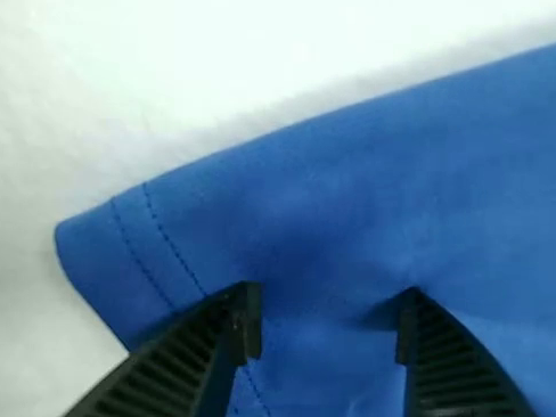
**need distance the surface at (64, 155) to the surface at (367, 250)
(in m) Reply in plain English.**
The surface at (367, 250) lies at a distance from the surface at (64, 155) of about 0.076 m.

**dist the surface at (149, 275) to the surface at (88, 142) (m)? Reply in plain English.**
In the real scene, the surface at (149, 275) and the surface at (88, 142) are separated by 0.035 m, point to point.

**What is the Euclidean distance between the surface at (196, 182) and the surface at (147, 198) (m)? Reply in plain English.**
The surface at (196, 182) and the surface at (147, 198) sit about 0.012 m from each other.

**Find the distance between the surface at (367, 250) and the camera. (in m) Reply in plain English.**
From where the picture was taken, the surface at (367, 250) is about 0.124 m away.

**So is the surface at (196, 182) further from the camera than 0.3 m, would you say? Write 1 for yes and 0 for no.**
0

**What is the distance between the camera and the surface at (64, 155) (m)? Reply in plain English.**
The z-distance from the camera to the surface at (64, 155) is 0.125 m.

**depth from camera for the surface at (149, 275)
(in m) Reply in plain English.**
Along the camera's viewing axis, the surface at (149, 275) is 0.121 m out.

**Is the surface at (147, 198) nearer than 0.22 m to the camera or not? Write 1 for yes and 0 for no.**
1

